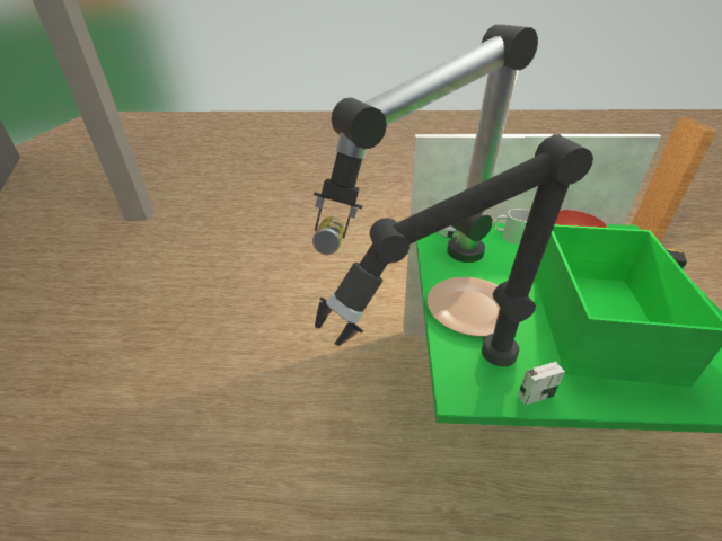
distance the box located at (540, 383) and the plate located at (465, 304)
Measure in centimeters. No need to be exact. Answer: It's about 32 centimetres.
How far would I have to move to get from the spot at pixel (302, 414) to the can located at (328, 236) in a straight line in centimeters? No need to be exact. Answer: Close to 94 centimetres.
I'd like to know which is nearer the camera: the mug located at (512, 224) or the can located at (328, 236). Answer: Should be the can.
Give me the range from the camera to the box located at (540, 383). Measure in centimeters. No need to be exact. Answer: Around 80 centimetres.
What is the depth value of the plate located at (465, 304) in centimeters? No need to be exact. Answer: The plate located at (465, 304) sits about 109 centimetres away.
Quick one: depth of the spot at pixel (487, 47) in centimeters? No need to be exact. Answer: It's about 91 centimetres away.
